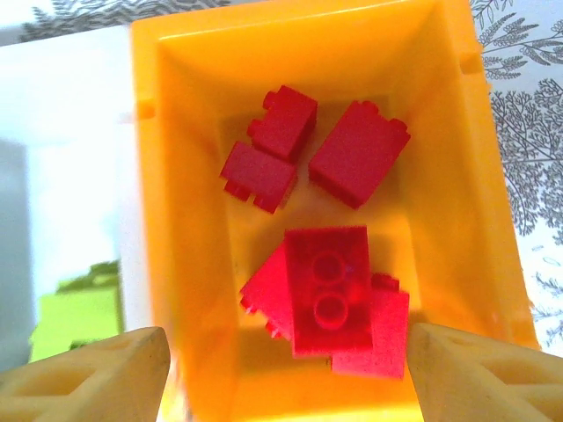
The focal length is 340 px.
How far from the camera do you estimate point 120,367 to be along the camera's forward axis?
69mm

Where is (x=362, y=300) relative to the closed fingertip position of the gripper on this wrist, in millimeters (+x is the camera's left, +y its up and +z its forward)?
(-29, 2, 37)

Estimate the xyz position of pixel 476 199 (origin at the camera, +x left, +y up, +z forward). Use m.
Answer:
(-0.063, 0.004, 0.112)

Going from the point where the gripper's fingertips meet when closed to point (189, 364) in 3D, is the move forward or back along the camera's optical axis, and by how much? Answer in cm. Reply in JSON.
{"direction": "forward", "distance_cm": 2.2}

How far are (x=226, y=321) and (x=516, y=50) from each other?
0.213 m

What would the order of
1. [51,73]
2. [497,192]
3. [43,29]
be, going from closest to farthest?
[497,192]
[51,73]
[43,29]

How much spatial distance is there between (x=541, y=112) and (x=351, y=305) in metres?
0.156

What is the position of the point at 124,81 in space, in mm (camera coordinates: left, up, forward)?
(58, 47, 123)

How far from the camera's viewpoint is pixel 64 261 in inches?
7.80

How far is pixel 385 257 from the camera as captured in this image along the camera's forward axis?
18.3 cm

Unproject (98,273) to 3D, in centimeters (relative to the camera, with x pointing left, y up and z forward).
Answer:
(7.8, -2.7, 14.4)

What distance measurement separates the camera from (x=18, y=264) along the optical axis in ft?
0.620

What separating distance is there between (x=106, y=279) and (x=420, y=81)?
151 mm

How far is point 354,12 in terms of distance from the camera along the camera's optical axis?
119mm

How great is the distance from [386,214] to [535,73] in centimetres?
11.5

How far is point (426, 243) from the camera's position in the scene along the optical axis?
0.537 ft

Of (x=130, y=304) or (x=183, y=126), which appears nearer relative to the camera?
(x=130, y=304)

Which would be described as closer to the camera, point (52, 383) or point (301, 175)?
point (52, 383)

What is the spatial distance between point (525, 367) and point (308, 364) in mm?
127

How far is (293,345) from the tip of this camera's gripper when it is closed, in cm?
4.1

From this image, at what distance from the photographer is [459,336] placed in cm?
8.1

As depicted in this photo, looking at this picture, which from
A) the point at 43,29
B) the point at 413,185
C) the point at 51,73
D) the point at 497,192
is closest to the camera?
the point at 497,192

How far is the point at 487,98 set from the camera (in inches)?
4.43

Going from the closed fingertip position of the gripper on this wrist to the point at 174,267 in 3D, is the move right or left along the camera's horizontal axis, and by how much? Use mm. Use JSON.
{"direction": "left", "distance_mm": 38}

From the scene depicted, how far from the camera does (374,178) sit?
0.156m

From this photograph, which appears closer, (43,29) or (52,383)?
(52,383)

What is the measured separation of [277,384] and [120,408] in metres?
0.114
